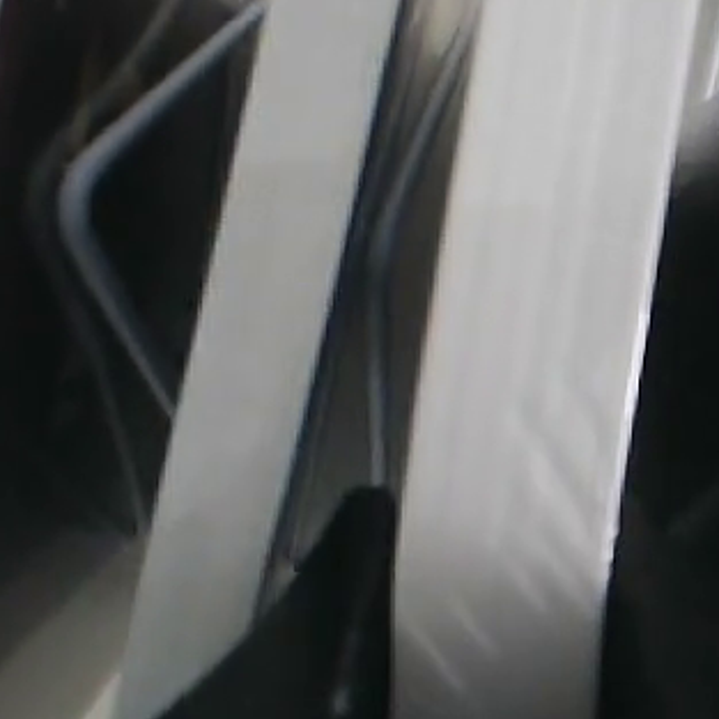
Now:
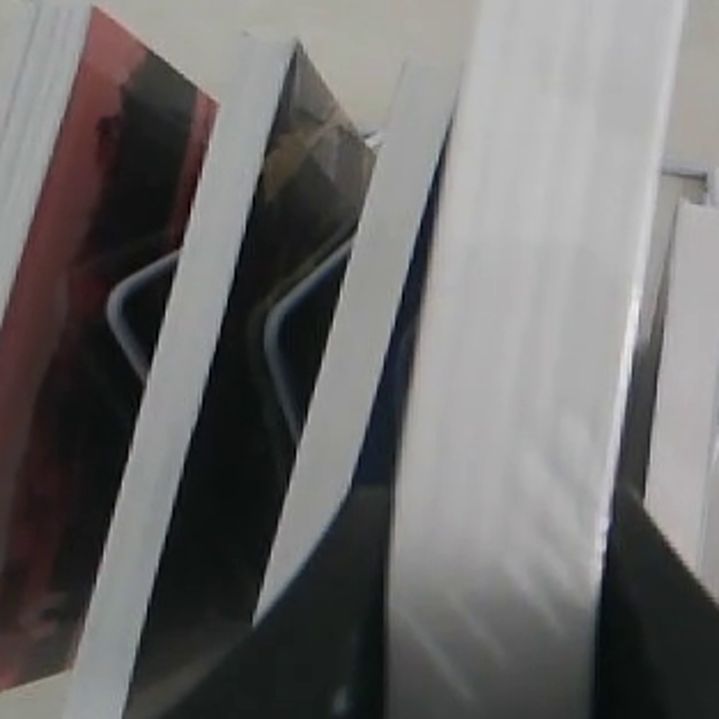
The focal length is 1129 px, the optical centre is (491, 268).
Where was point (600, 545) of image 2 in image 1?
moved
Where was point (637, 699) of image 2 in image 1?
on the gripper
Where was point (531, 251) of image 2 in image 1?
moved
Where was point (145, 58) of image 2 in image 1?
out of view
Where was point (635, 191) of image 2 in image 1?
moved
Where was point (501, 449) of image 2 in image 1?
moved
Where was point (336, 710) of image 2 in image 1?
on the gripper
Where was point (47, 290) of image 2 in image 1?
out of view
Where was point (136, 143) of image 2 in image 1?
out of view
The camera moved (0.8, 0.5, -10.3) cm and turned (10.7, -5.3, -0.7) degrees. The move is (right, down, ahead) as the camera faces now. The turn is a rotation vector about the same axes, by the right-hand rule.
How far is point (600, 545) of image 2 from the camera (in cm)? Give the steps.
In image 1: it moved, so can't triangulate
Estimated depth ≈ 8.7 cm
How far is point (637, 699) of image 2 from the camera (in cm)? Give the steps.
In image 1: it moves with the camera, so can't triangulate
Estimated depth ≈ 7.9 cm
